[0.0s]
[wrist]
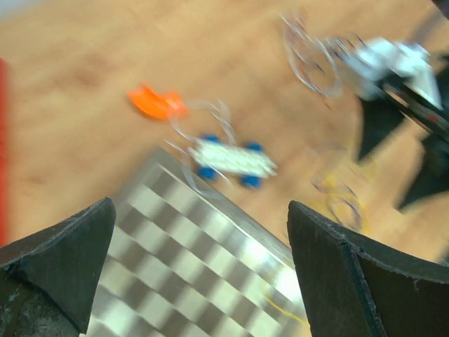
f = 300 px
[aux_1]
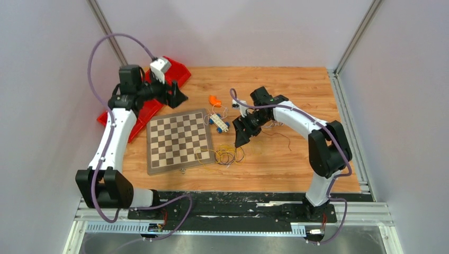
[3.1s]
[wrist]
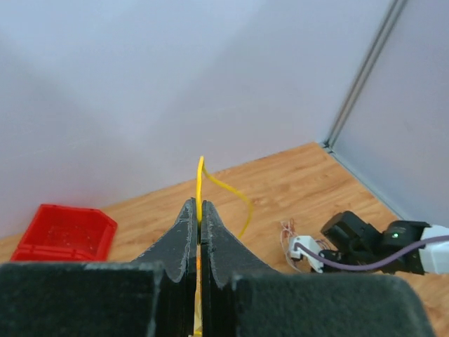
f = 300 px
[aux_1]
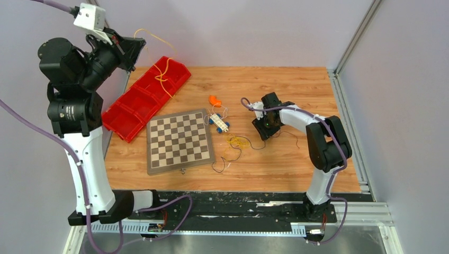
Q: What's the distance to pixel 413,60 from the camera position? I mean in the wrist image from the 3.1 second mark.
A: Looks like 33.8 in.
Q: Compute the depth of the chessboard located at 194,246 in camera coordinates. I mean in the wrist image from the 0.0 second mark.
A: Somewhere near 14.8 in.
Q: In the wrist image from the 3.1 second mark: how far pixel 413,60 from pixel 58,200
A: approx 39.4 in
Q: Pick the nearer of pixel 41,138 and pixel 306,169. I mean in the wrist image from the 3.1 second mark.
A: That's pixel 41,138.
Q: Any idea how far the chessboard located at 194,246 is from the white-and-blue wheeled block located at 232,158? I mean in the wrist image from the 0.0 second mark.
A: approx 5.0 in
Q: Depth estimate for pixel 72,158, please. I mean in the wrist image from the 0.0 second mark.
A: The camera is 15.4 in from pixel 72,158.
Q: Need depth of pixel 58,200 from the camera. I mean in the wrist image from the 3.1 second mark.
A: Approximately 28.0 in.
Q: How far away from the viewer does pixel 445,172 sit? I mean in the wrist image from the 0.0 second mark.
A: Around 12.1 in.
